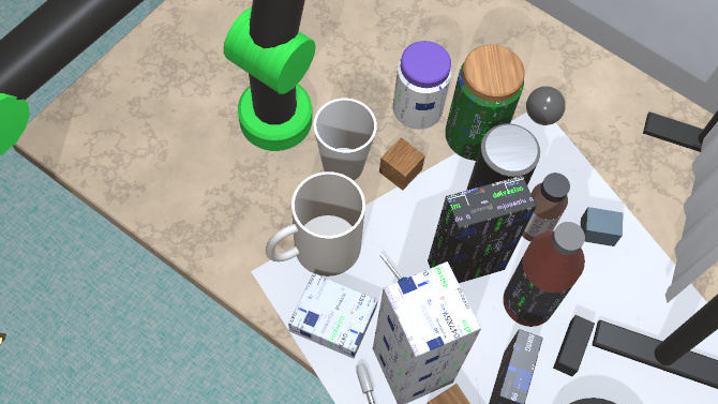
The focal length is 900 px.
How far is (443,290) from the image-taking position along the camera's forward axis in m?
0.82

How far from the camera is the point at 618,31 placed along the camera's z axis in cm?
135.9

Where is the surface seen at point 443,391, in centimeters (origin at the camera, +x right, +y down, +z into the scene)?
(9.2, 20.7, 98.6)

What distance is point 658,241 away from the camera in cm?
107.2

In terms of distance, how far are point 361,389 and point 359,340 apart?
5.3 centimetres

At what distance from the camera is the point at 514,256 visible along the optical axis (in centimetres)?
105.7

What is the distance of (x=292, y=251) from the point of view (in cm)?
101.7

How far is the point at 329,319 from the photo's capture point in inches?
38.83

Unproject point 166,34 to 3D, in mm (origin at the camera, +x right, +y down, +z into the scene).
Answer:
(-249, -217, 1173)

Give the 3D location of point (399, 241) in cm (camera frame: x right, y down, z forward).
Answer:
(4.7, 4.7, 106.0)

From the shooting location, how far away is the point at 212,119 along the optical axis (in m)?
1.12

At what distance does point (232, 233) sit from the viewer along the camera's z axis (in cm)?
105.7

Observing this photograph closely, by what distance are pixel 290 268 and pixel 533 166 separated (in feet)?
0.98

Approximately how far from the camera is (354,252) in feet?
3.31
